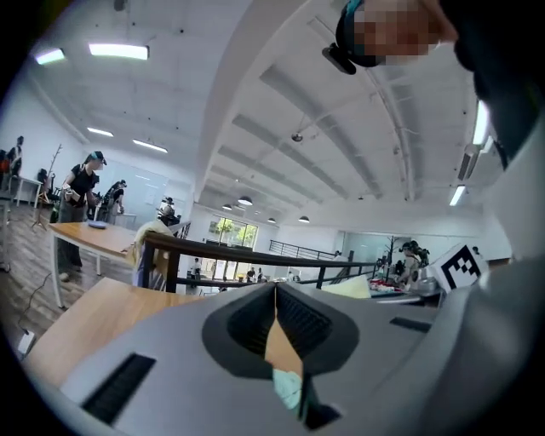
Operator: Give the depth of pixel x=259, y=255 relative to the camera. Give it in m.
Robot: About 0.867 metres
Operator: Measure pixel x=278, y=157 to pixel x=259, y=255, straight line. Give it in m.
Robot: About 3.658 metres
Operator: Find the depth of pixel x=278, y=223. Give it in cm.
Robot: About 662.5 centimetres
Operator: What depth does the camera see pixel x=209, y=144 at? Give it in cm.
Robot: About 146.6 centimetres
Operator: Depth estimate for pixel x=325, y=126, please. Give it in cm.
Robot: About 215.7 centimetres
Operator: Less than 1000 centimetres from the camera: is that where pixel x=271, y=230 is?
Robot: Yes
